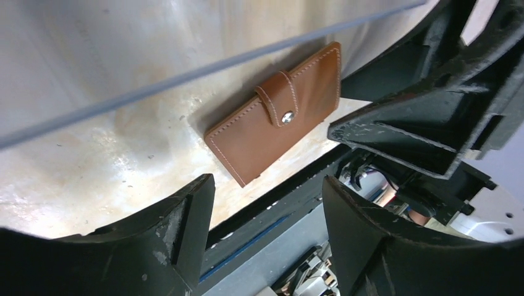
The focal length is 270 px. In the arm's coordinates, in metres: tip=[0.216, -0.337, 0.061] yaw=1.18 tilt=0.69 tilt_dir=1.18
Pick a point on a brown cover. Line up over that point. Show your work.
Brown cover: pixel (251, 138)
Spot straight below the gripper: (230, 145)
Offset right in the picture ≈ 0.015 m
Offset up in the picture ≈ -0.003 m
Picture right, in the arm's axes = (cos(yaw), sin(yaw)) = (cos(1.18), sin(1.18)) = (0.381, 0.925)
Picture up, in the arm's axes = (-sin(yaw), cos(yaw)) = (-0.925, 0.381)
Move = offset right × picture right + offset up × picture up = 0.015 × (0.381, 0.925) + (-0.003) × (-0.925, 0.381) = (0.008, 0.013) m
Target = tip + move = (0.216, -0.337) + (0.008, 0.013) = (0.224, -0.324) m
Length of the move = √(0.008² + 0.013²) = 0.015 m
Lined up already (within 0.02 m)? 0.015 < 0.02, so yes
